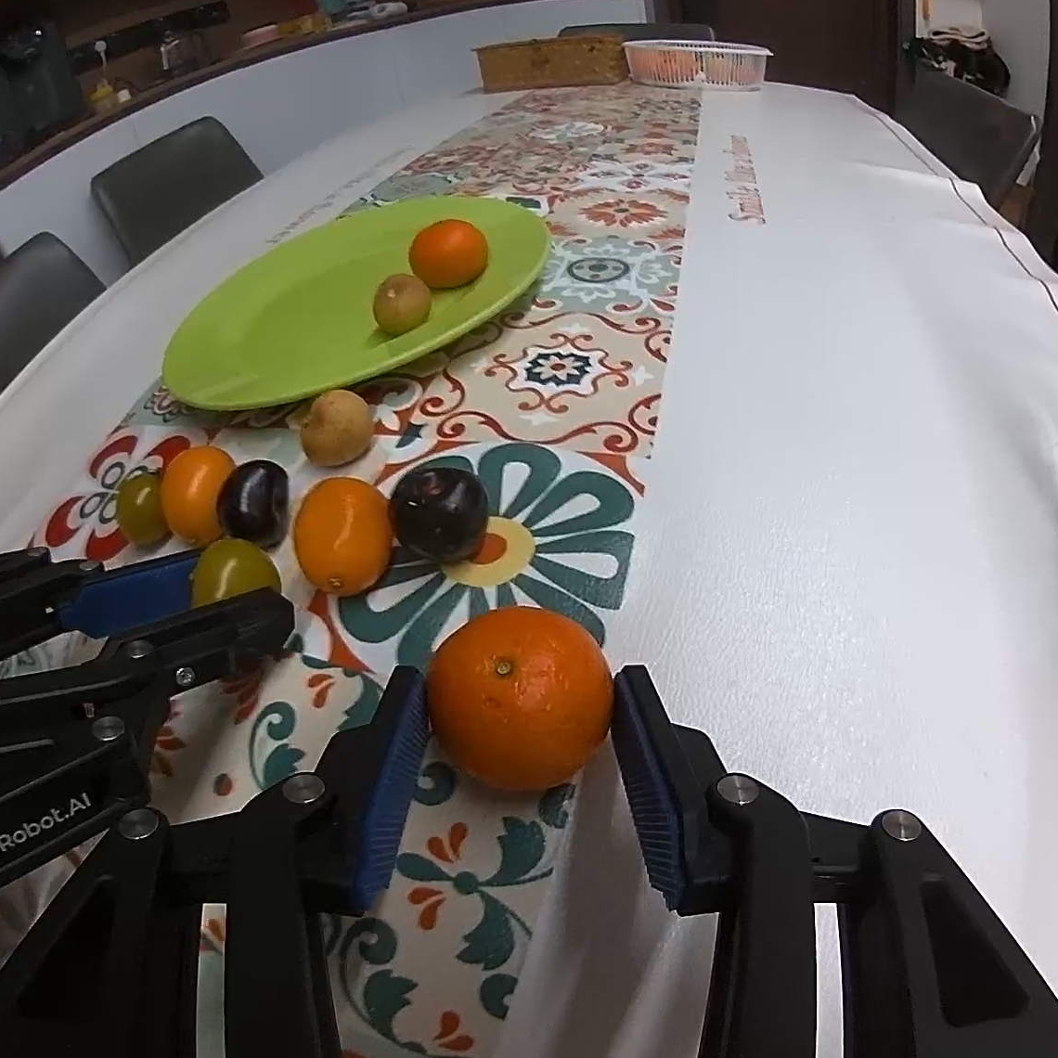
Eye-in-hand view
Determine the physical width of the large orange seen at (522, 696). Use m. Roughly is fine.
Roughly 0.04 m
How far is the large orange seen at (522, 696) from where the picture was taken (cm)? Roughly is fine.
Roughly 10 cm
